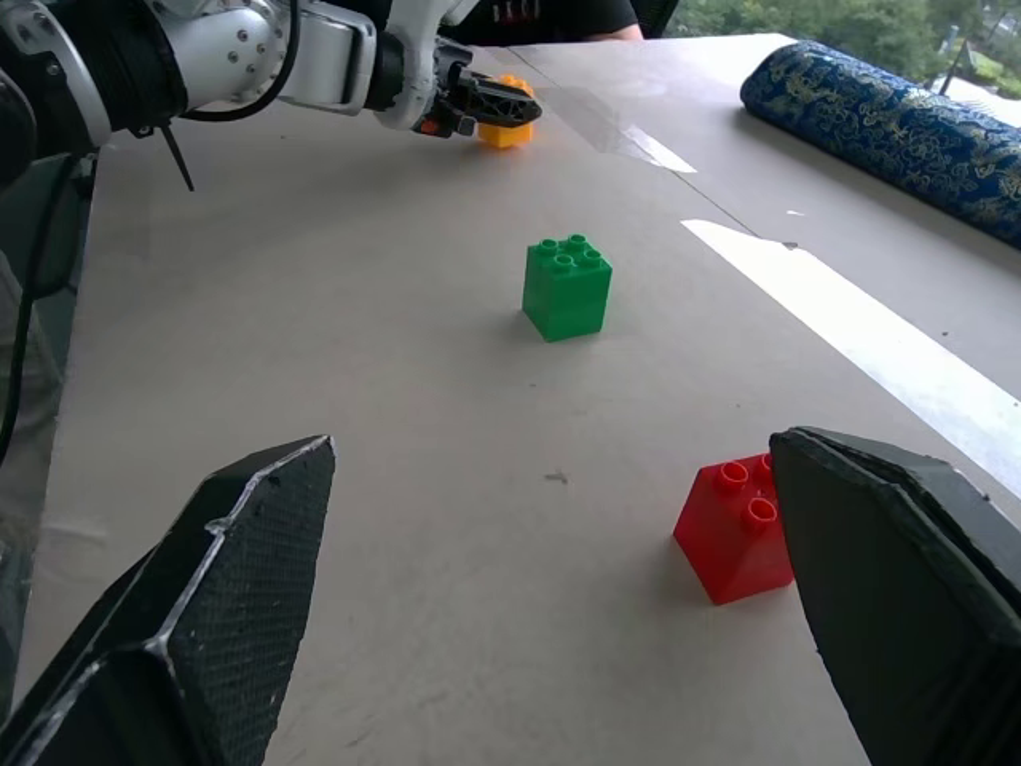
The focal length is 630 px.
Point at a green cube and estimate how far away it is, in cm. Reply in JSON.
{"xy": [568, 275], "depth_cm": 28.2}
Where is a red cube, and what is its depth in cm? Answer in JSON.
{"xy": [728, 530], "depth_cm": 19.1}
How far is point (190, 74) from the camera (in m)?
0.311
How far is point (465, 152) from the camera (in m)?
0.463
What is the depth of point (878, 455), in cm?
7.9
